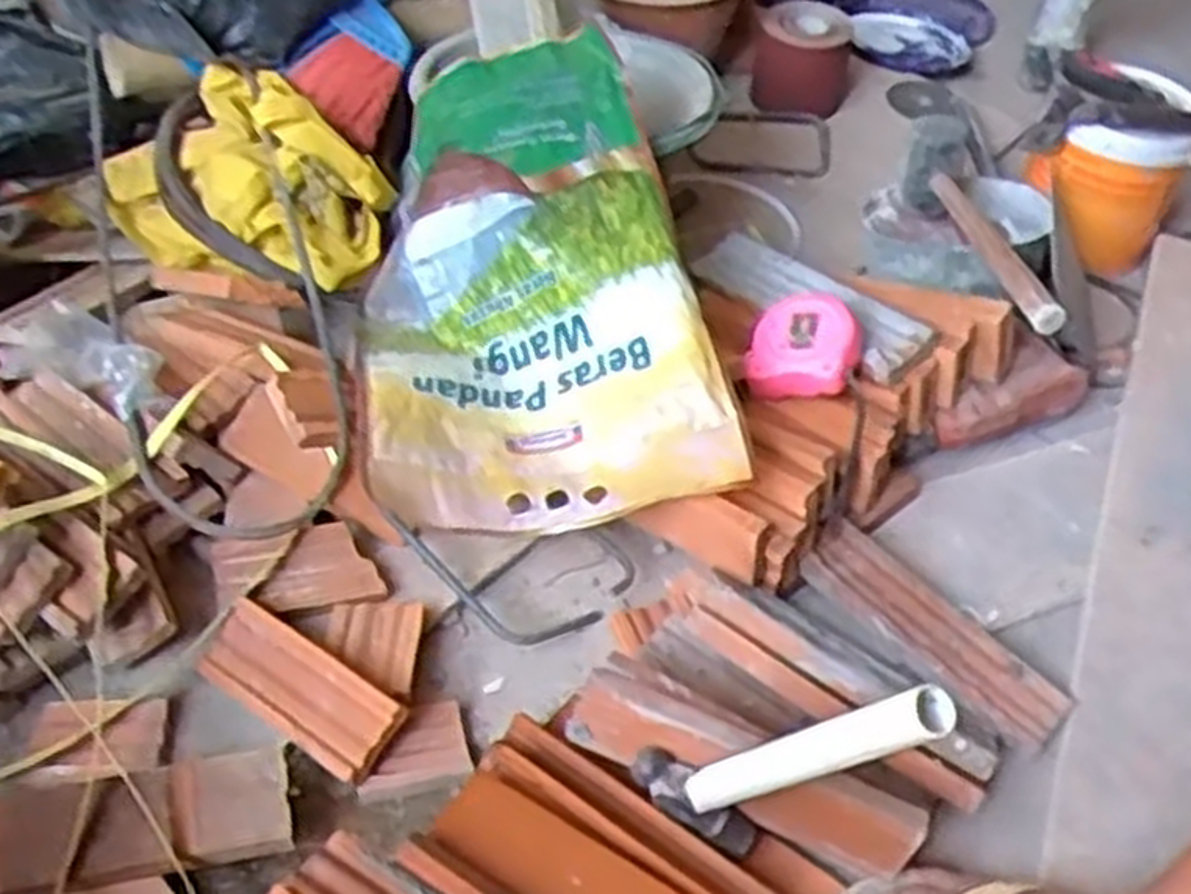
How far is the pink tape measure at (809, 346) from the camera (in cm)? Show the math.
Edge pixels: (744, 354), (861, 354)
Actual size parallel to the image plane ~ 9.5 cm
Size in pixels = 861 - 744 = 117 px
Focal length ~ 1220 px
Depth = focal length * actual size / size in pixels = 1220 * 9.5 / 117 = 99.1 cm
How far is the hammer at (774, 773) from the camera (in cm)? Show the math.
Edge pixels: (643, 787), (957, 711)
Actual size parallel to the image plane ~ 18.1 cm
Size in pixels = sqrt((957 - 643)**2 + (787 - 711)**2) = 323 px
Depth = focal length * actual size / size in pixels = 1220 * 18.1 / 323 = 68.4 cm
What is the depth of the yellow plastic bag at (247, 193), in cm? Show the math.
Edge pixels: (198, 80), (378, 260)
Actual size parallel to the image plane ~ 22.4 cm
Size in pixels = sqrt((378 - 198)**2 + (260 - 80)**2) = 255 px
Depth = focal length * actual size / size in pixels = 1220 * 22.4 / 255 = 107.2 cm
